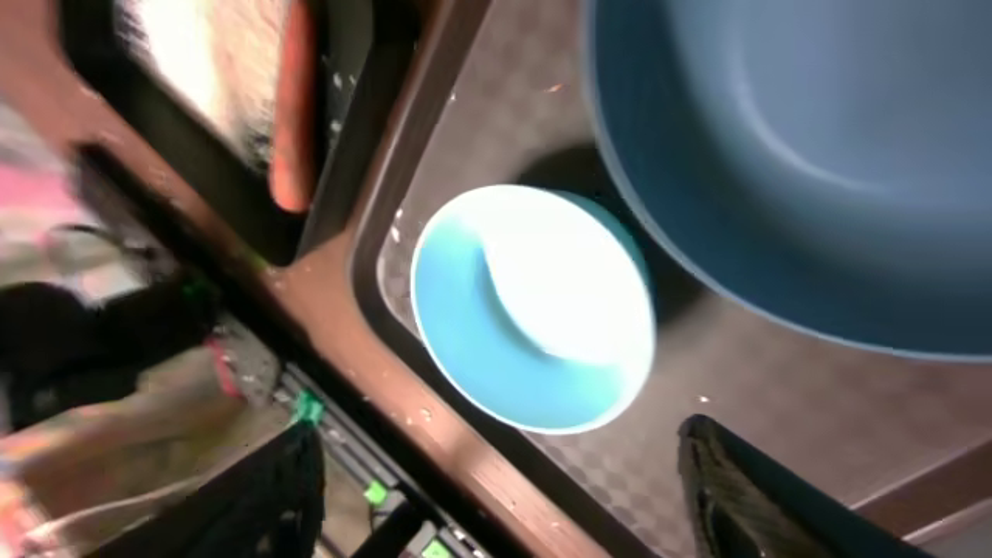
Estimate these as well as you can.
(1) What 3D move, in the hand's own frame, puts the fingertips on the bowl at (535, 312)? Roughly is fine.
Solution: Move 2 centimeters right, 6 centimeters down and 17 centimeters forward.
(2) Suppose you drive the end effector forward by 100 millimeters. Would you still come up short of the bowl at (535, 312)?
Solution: yes
